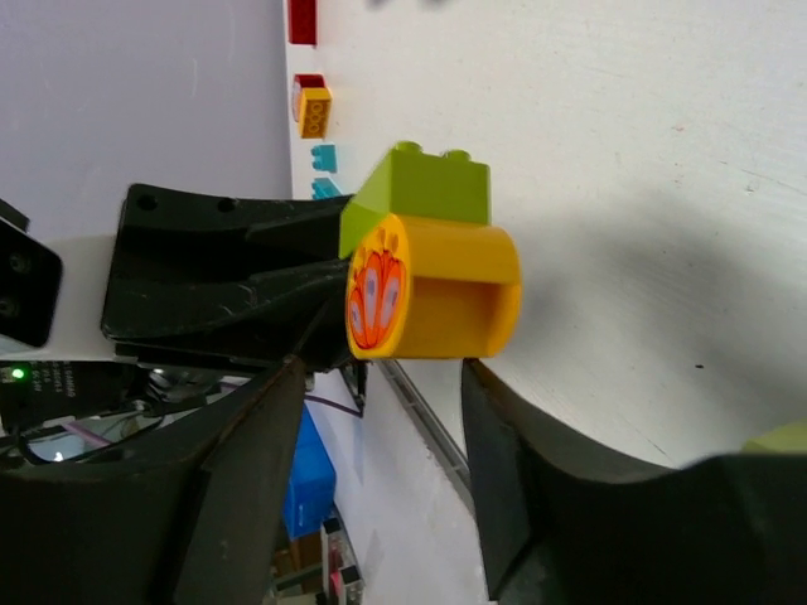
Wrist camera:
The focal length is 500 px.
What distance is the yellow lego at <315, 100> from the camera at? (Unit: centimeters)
59.6 centimeters

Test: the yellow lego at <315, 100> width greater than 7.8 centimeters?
no

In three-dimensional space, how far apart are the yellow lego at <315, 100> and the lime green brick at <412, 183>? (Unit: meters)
0.523 meters

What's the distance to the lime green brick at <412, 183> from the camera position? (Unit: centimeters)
13.4 centimeters

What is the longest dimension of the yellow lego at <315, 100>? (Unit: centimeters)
6.2 centimeters

